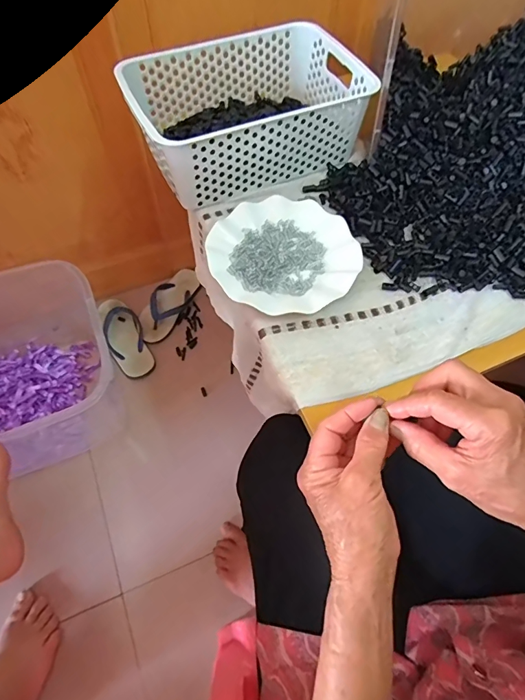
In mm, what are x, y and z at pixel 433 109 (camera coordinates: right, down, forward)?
(232, -326, 564)

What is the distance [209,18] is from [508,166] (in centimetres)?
55.5

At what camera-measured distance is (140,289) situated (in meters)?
1.089

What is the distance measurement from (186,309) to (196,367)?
17.1 cm

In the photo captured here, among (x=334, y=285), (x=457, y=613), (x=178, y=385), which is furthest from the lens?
(x=178, y=385)

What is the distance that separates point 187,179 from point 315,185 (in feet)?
0.616

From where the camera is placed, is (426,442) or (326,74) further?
(326,74)

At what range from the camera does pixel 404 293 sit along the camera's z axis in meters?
0.510

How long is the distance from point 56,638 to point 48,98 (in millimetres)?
916

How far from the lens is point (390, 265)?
52.7 centimetres

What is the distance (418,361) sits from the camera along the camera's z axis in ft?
1.534

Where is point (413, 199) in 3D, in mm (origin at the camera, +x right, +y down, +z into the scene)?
(202, -201, 559)

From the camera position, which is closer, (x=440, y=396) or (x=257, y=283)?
(x=440, y=396)

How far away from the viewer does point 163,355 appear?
1.017 m

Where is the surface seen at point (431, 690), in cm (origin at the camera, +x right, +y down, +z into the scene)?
(13.0, 26.3, 32.2)

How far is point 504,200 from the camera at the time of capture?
53.8 cm

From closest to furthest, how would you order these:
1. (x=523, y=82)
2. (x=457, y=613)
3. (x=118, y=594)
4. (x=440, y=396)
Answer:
(x=440, y=396)
(x=457, y=613)
(x=523, y=82)
(x=118, y=594)

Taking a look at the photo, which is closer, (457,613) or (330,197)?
(457,613)

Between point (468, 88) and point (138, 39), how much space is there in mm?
509

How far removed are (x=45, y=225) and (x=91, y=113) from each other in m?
0.268

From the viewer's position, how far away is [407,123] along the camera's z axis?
1.800 ft

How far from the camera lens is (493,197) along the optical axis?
0.536 metres

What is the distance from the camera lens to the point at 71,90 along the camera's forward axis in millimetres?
677
